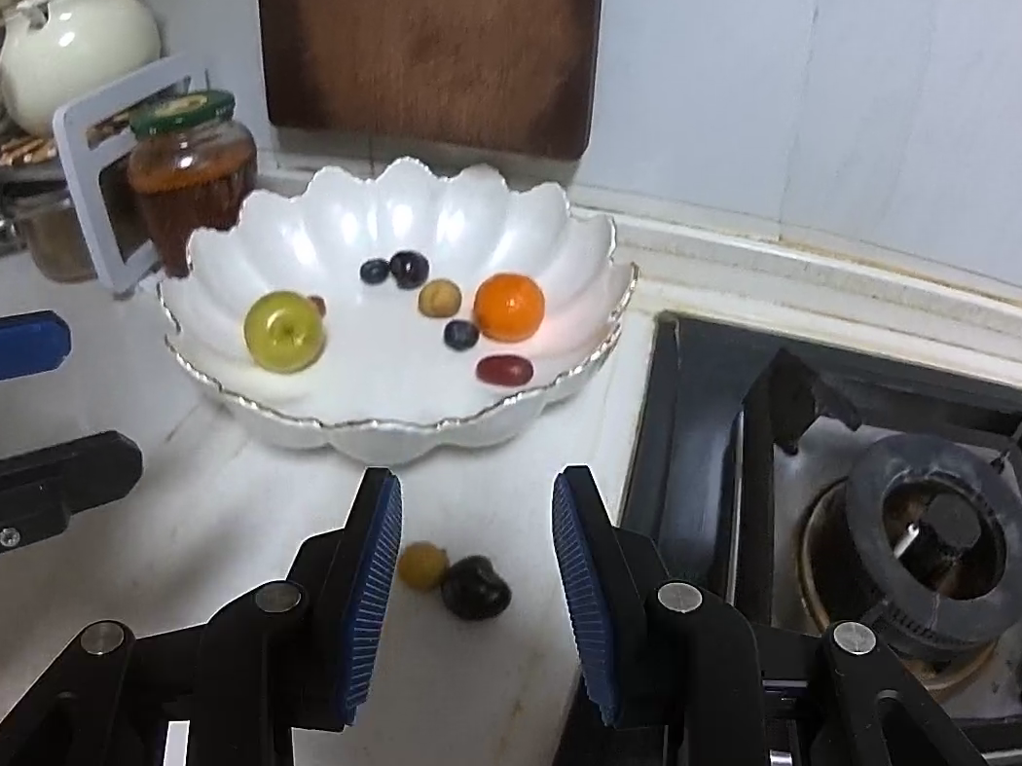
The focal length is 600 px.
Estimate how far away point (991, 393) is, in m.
0.325
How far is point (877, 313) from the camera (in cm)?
39.9
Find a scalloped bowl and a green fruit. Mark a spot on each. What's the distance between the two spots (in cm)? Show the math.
Scalloped bowl: at (388, 392), depth ≈ 34.5 cm
Green fruit: at (285, 335), depth ≈ 33.4 cm
Difference across the image ≈ 6.8 cm
Depth difference = 34.5 - 33.4 = 1.1 cm
Total distance = √(difference across the image² + depth difference²) = √(6.8² + 1.1²) = 6.9 cm
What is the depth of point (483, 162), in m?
0.465
